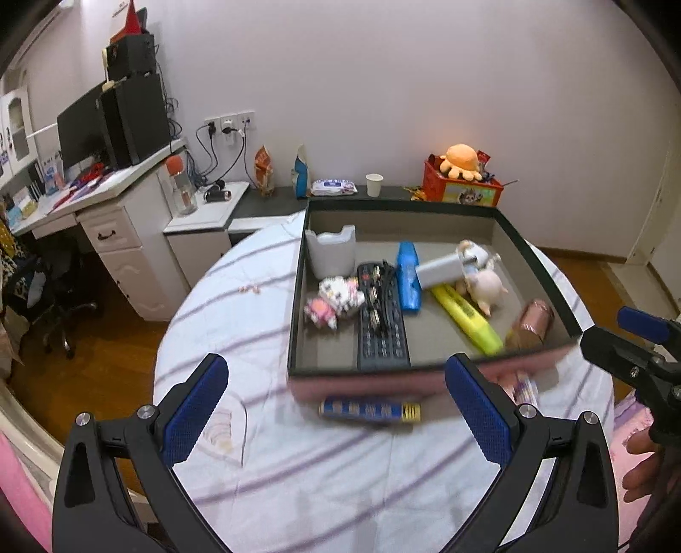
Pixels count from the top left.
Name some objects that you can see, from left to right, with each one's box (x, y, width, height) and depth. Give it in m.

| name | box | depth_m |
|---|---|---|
| pink and black box | [287, 197, 295, 204] | 0.225 |
| white plastic container | [305, 225, 51, 55] | 0.271 |
| black remote control | [357, 261, 54, 110] | 0.218 |
| white paper cup | [366, 174, 17, 23] | 1.048 |
| blue bottle | [396, 241, 25, 72] | 0.269 |
| yellow highlighter | [431, 284, 73, 71] | 0.230 |
| orange octopus plush | [440, 144, 42, 38] | 0.903 |

